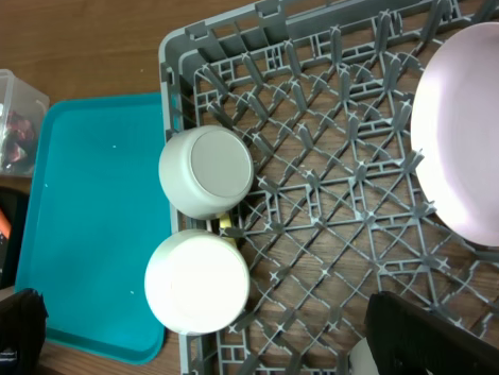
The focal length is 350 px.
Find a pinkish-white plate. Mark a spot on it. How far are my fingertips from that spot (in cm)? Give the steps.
Where the fingertips would meet: pixel (204, 308), depth: about 9.5 cm
Pinkish-white plate: pixel (480, 104), depth: about 31.1 cm
Forward = object depth - fingertip depth = 31.1 - 9.5 = 21.6 cm
Right of the fingertips: about 25.1 cm
Down from the fingertips: about -10.5 cm
Total distance = sqrt(forward^2 + right^2 + down^2) = sqrt(21.6^2 + 25.1^2 + (-10.5)^2) = 34.7 cm
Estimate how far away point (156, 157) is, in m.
0.55
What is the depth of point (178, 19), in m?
0.59
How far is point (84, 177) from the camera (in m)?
0.60
